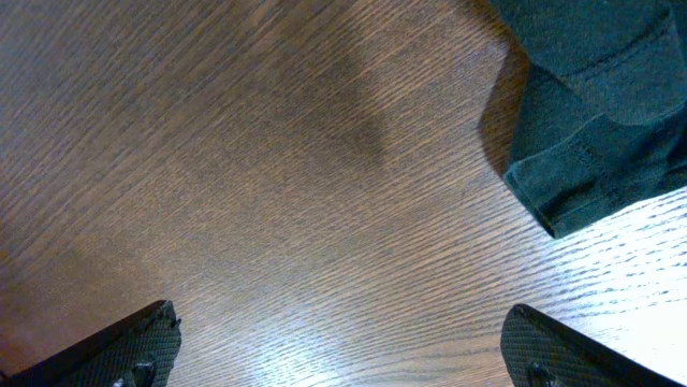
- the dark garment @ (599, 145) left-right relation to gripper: Right.
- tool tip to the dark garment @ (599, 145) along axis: 1.8 inches.
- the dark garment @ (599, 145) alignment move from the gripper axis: 3.6 inches right, 1.4 inches up.
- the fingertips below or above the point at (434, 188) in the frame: Below.
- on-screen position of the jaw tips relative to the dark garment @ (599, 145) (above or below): Below.
